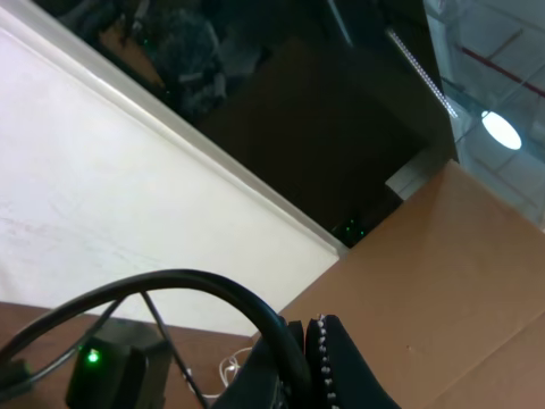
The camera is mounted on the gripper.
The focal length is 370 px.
Query: Quick sanity check: pixel column 402, row 390 more than 0.62 m out from the camera? (Y/N)
Result: Y
Query: Quick sanity check: pixel column 346, row 41 more than 1 m out from the camera? (Y/N)
Result: N
Query: Quick sanity check: pixel column 366, row 132 more than 0.4 m out from the camera? (Y/N)
Result: Y
Query: Quick sanity check: pixel column 30, row 199 more than 0.2 m out from the camera? (Y/N)
Result: Y
Query: Quick sanity check: pixel column 76, row 210 more than 0.93 m out from the camera? (Y/N)
Result: N
Query: Quick sanity check: pixel column 134, row 223 more than 0.8 m out from the camera? (Y/N)
Result: N
Query: What's the distance to pixel column 136, row 157 from the camera position? I need it in metres.
Result: Roughly 0.521 m
